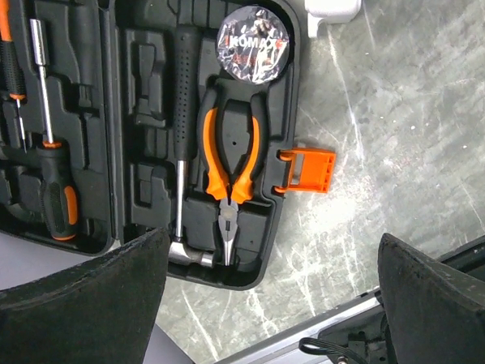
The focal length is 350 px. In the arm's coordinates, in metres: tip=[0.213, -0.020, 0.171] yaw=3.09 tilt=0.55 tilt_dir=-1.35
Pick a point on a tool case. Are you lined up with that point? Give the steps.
Tool case: at (120, 50)
Going straight down, the gripper lands at: (311, 153)
Gap right in the image ≈ -0.144 m
Gap up in the image ≈ 0.078 m
Image right, in the arm's axes = (cos(yaw), sin(yaw)) = (cos(3.09), sin(3.09)) = (-0.999, 0.052)
Image up, in the arm's axes = (-sin(yaw), cos(yaw)) = (-0.052, -0.999)
Move = gap right × image right + gap up × image up = -0.144 × (-0.999, 0.052) + 0.078 × (-0.052, -0.999) = (0.140, -0.085) m
Goal = tip + move = (0.213, -0.020) + (0.140, -0.085) = (0.353, -0.105) m
Length of the move = √(0.140² + (-0.085)²) = 0.164 m
Lined up (within 0.02 m)? 0.164 ≥ 0.02, so no
